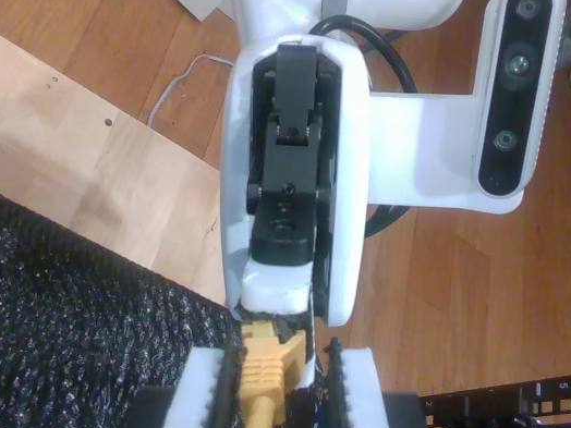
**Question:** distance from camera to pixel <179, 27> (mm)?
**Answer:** 1850

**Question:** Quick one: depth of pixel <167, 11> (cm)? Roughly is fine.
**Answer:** 184

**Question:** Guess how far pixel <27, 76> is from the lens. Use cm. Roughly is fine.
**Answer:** 63

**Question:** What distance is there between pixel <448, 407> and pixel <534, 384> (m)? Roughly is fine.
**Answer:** 0.08

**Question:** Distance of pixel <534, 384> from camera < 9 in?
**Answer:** nope

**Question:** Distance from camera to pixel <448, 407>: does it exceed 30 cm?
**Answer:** yep

